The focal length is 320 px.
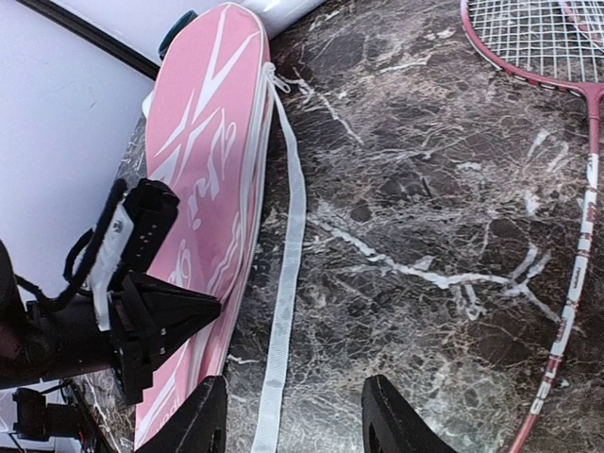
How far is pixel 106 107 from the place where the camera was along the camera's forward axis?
64.2 cm

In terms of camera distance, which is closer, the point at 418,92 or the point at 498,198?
the point at 498,198

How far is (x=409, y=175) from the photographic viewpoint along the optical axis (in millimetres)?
207

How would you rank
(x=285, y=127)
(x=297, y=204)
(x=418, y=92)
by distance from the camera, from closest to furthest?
(x=418, y=92)
(x=297, y=204)
(x=285, y=127)

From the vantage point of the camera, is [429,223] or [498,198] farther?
[429,223]

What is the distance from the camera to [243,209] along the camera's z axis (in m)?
0.280

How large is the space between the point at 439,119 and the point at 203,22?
12.73 inches

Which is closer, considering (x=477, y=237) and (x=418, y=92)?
(x=477, y=237)

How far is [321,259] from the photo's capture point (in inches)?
9.08

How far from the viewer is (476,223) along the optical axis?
0.554ft

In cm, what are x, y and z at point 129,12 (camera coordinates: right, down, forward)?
(-34.2, -44.8, 51.3)

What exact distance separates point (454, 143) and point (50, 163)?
0.736m

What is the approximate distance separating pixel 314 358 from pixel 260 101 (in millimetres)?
219

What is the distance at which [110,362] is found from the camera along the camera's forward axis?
181 mm

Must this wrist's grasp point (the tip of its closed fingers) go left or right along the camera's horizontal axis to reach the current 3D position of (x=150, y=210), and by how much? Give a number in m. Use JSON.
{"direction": "left", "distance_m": 0.082}

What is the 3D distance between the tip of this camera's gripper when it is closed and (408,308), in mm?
110

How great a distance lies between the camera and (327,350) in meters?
0.204

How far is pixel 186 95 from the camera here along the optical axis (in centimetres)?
36.7

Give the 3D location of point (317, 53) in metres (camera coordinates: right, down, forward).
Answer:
(0.026, -0.187, 0.313)

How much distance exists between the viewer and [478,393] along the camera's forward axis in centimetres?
13.7

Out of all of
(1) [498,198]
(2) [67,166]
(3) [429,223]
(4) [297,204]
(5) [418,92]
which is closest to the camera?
(1) [498,198]

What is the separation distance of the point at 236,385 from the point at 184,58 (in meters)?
0.391

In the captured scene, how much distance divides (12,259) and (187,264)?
517mm

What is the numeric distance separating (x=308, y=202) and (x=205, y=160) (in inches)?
5.23

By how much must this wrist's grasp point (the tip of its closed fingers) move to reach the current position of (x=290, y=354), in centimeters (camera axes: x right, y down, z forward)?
(-0.3, 3.9, 12.7)

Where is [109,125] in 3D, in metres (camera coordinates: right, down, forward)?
(-0.435, -0.241, 0.653)

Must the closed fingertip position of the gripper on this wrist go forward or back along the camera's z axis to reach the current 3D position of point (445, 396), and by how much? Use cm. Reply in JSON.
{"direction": "forward", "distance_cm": 5.4}
